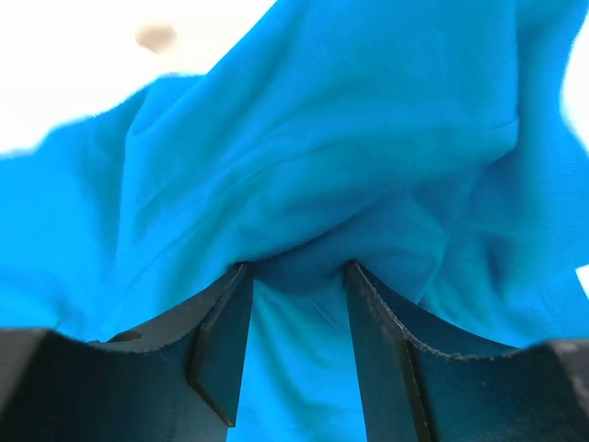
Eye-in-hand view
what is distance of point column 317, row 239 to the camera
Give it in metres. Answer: about 0.138 m
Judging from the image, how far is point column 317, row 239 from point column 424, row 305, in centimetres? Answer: about 4.9 cm
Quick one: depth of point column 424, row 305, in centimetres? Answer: about 14.0 cm
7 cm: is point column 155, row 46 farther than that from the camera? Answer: yes
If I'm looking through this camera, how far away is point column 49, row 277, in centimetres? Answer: about 16.0 cm
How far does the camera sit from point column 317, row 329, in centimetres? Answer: about 15.2 cm
